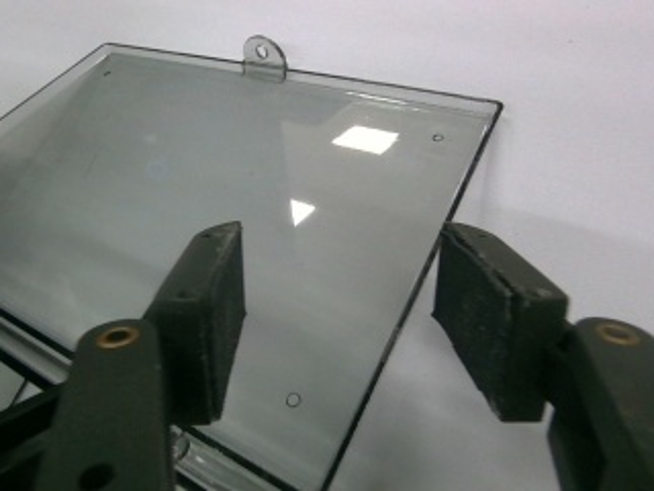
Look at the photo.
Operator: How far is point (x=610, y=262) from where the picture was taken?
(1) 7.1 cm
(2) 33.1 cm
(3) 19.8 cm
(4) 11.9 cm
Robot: (4)
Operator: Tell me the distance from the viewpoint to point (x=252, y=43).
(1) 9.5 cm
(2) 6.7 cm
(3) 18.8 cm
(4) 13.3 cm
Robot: (3)
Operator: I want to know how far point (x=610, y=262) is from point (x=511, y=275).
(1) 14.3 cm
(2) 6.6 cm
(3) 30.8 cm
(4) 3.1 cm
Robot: (2)
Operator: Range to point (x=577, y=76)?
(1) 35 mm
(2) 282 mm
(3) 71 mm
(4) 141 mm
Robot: (4)
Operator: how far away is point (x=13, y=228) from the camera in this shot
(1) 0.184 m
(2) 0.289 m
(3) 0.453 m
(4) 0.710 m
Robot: (1)
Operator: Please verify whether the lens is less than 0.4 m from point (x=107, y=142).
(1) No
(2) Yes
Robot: (2)
